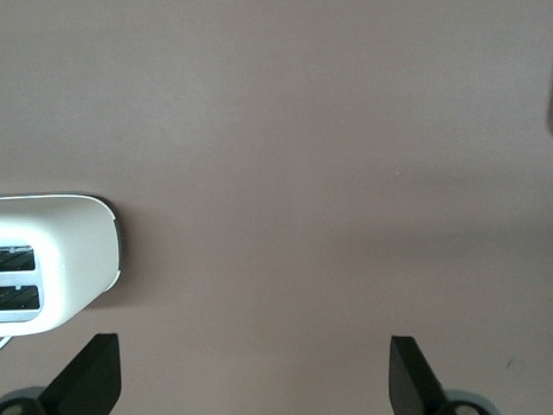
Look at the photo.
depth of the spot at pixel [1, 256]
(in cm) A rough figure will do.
52 cm.
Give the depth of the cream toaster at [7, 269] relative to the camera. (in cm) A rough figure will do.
49 cm.
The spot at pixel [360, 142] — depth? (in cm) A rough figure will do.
60 cm.
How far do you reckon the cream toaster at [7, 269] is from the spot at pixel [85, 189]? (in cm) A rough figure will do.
16 cm.
